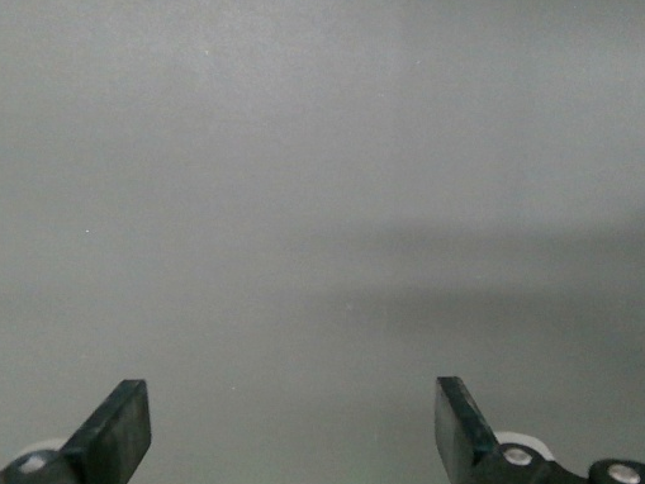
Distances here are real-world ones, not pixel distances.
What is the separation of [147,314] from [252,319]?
13.0 centimetres

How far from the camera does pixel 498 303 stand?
59.1cm

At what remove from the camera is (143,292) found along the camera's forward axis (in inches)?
23.62

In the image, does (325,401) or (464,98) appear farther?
(325,401)

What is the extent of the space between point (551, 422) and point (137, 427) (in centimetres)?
62.2

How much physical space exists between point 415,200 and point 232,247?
0.220 metres

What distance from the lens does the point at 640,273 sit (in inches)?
22.73

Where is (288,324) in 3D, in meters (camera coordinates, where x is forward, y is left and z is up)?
(0.606, 0.042, -0.101)

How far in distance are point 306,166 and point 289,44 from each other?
13.2 centimetres

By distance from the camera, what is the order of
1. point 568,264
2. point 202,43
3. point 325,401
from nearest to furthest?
point 202,43
point 568,264
point 325,401

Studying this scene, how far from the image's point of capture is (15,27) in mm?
524

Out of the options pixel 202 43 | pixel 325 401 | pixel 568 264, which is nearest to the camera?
pixel 202 43

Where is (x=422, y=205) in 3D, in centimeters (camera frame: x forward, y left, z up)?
(56.3, -11.5, 4.2)

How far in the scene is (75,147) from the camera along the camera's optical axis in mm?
557

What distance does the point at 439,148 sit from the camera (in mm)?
546

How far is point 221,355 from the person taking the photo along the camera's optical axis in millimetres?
619

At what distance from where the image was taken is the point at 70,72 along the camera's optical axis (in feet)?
1.757

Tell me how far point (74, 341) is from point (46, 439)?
0.152 metres

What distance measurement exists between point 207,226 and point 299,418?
27.5cm

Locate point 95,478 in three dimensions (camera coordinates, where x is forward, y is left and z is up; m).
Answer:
(0.120, 0.055, -0.057)

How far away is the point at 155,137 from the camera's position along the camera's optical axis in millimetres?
551

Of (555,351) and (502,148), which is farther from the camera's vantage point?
(555,351)

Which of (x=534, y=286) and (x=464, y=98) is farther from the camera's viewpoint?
(x=534, y=286)
